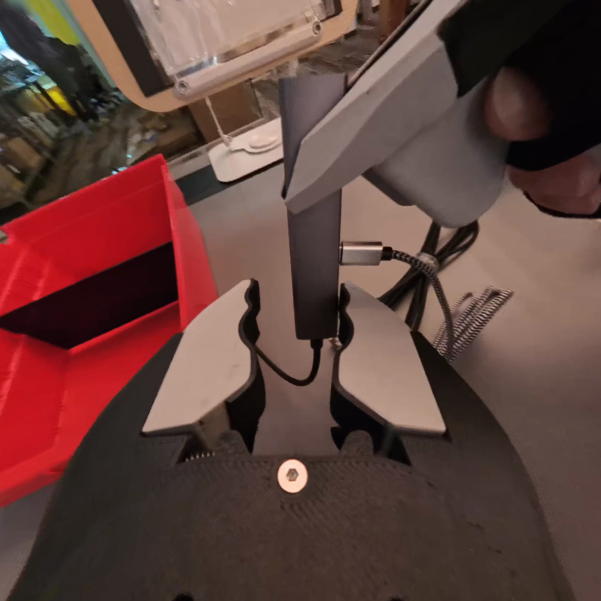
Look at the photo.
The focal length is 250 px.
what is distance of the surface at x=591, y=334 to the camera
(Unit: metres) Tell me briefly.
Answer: Somewhere near 0.188 meters.
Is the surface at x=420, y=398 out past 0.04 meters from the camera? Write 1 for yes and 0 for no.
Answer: 1
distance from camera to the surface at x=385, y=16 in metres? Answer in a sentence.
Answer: I'd estimate 2.215 meters.
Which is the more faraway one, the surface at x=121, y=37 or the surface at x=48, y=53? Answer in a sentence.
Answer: I'd go with the surface at x=48, y=53.
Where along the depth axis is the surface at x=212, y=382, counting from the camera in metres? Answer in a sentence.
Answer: The surface at x=212, y=382 sits about 0.073 meters away.
